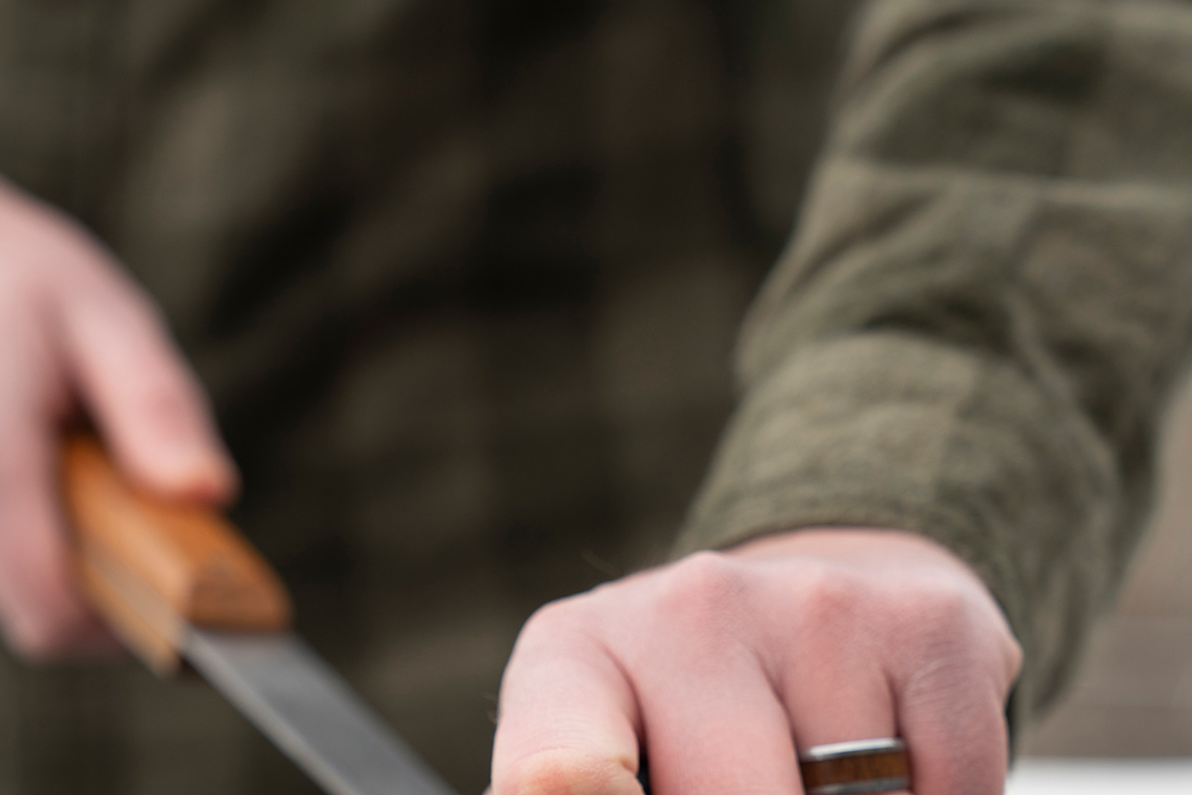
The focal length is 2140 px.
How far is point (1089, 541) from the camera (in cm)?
54.0
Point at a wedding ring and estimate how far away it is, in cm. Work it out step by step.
Pixel: (855, 768)
Edge pixels: (802, 774), (906, 762)
Size in pixels = √((906 − 802)² + (774 − 762)²) = 105 px
True size ≈ 2.1 cm
Depth = focal length × true size / size in pixels = 2140 × 2.1 / 105 = 42.8 cm
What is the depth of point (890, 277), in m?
0.544
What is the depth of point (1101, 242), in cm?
54.8
